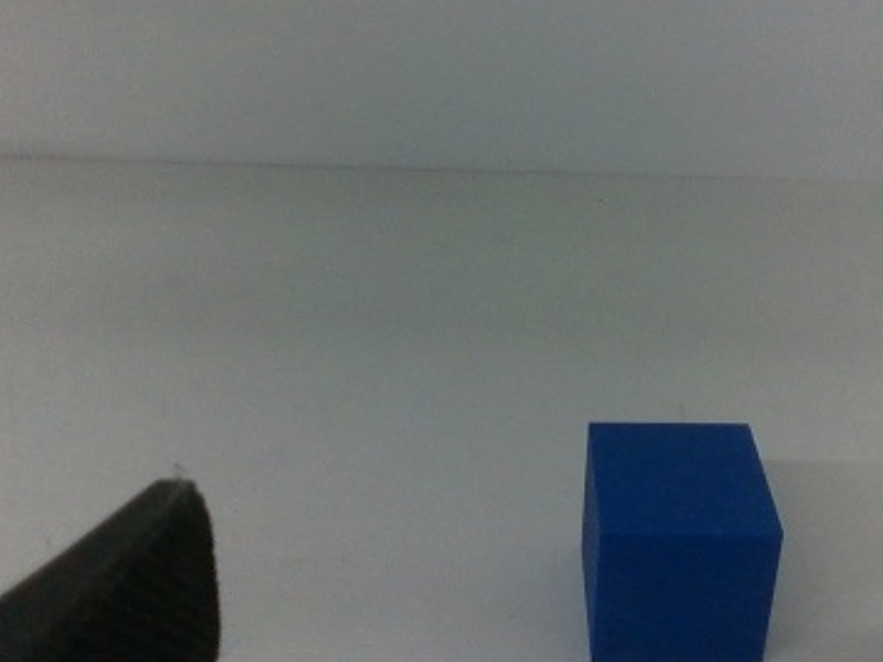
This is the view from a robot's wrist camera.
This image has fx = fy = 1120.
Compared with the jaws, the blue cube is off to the right.
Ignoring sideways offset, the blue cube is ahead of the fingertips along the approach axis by 17.0 centimeters.
